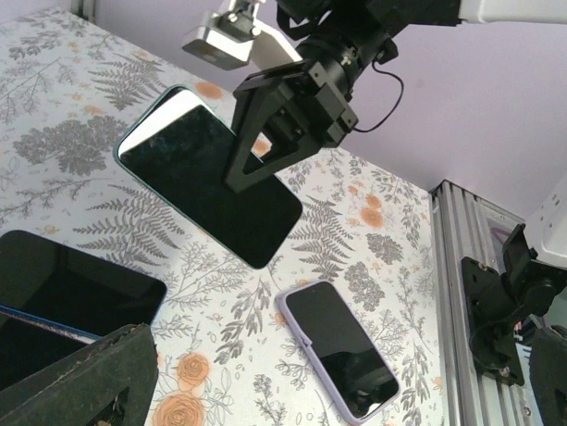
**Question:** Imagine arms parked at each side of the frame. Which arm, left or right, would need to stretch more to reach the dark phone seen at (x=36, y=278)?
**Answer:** right

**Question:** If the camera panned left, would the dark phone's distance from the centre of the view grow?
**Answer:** no

